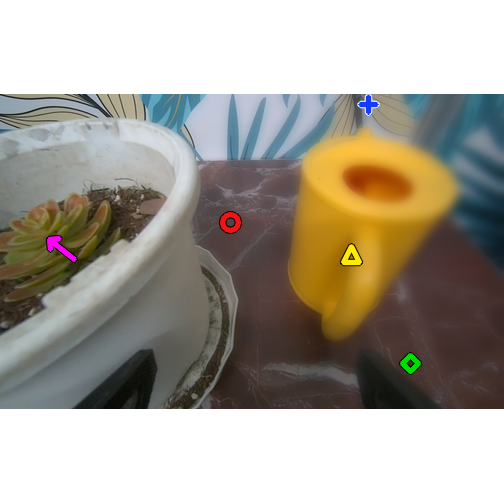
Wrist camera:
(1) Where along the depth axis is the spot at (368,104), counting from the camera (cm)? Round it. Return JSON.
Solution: {"value_cm": 36}
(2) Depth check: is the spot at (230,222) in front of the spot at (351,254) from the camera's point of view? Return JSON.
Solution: {"value": false}
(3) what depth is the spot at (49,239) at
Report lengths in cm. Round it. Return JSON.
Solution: {"value_cm": 11}
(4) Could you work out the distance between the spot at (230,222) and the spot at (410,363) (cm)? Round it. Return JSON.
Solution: {"value_cm": 23}
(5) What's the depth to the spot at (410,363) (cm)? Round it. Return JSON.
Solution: {"value_cm": 18}
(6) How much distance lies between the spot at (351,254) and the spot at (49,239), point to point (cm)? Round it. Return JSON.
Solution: {"value_cm": 16}
